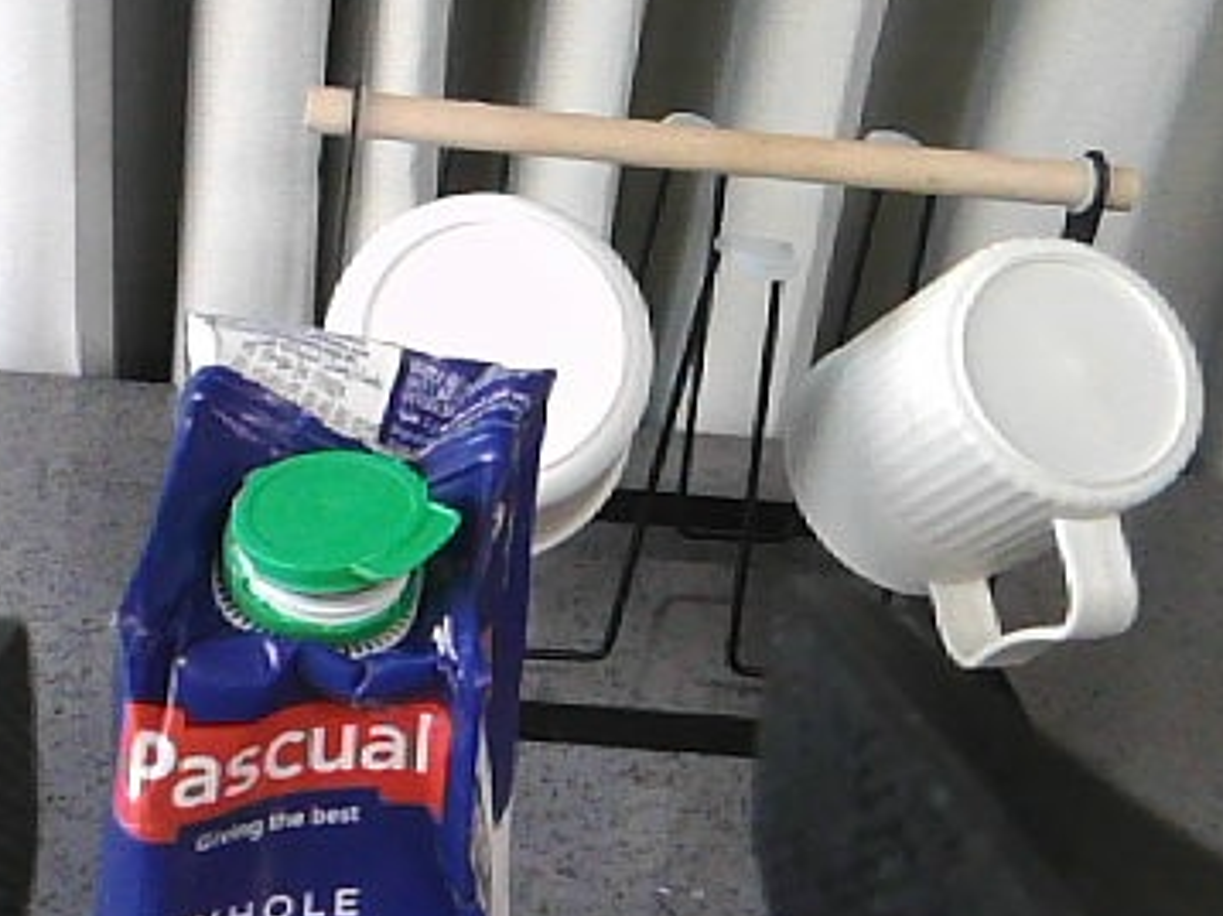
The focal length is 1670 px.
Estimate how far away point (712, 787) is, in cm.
49.3
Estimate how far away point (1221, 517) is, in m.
0.660
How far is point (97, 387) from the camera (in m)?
0.675
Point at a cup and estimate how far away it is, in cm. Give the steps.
Pixel: (988, 428)
Endpoints: (909, 301), (1133, 620)
Apparent size = sqrt((1133 - 909)^2 + (620 - 301)^2) = 390 px
True size ≈ 9.8 cm
Depth = focal length * true size / apparent size = 1670 * 9.8 / 390 = 42.0 cm
